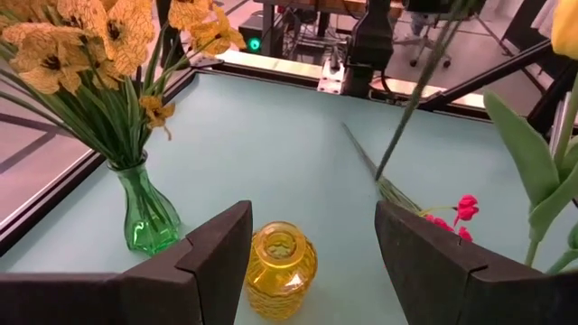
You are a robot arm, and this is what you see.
Told to pick the object farther right in the photo, which should the robot choose: the long leaf near [535, 167] or the green vase near [151, 218]? Answer: the long leaf
If you stood in front of the camera looking at it, would the green vase near [151, 218] be on your left? Answer: no
If the long leaf near [535, 167] stays put and the yellow vase near [282, 270] is nudged so they touch, which way is the yellow vase near [282, 270] nudged, right or left, as the camera sees it? Answer: right
If the image were rotated 180 degrees in its own plane, which side of the yellow vase near [282, 270] would the yellow tulip near [564, 27] be on, left or right? Answer: left
